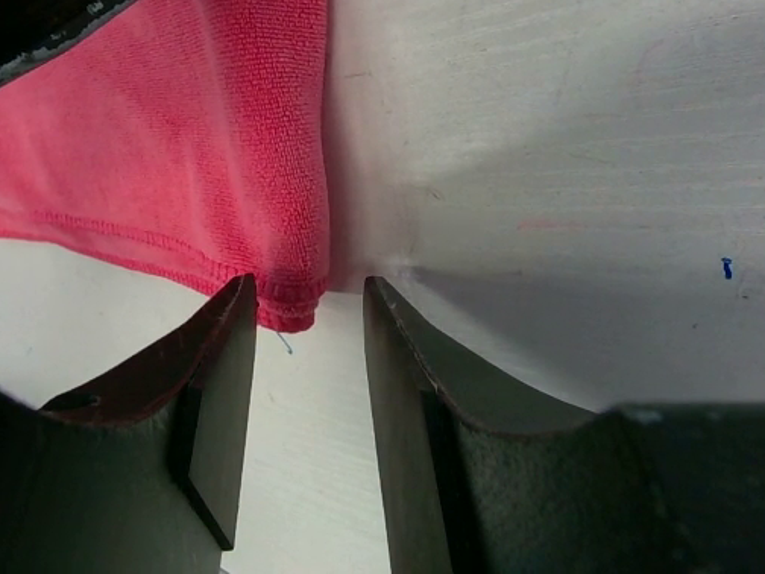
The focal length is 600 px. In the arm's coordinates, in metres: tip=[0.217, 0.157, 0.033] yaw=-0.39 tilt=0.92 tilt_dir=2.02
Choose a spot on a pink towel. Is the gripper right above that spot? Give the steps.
Pink towel: pixel (158, 152)
Where the gripper would land: (370, 264)
Error right in the picture: about -0.076 m
Error up in the picture: about 0.023 m
Picture right, in the arm's axes = (cos(yaw), sin(yaw)) = (cos(-0.39), sin(-0.39)) = (0.925, -0.380)
Picture up, in the arm's axes = (-sin(yaw), cos(yaw)) = (0.380, 0.925)
Move = error right * picture right + error up * picture up = -0.076 * (0.925, -0.380) + 0.023 * (0.380, 0.925) = (-0.062, 0.050) m
New position = tip + move = (0.217, 0.157) + (-0.062, 0.050) = (0.155, 0.207) m
Length of the move = sqrt((-0.062)^2 + 0.050^2) = 0.080 m
Lined up (within 0.02 m)? 0.080 >= 0.02, so no
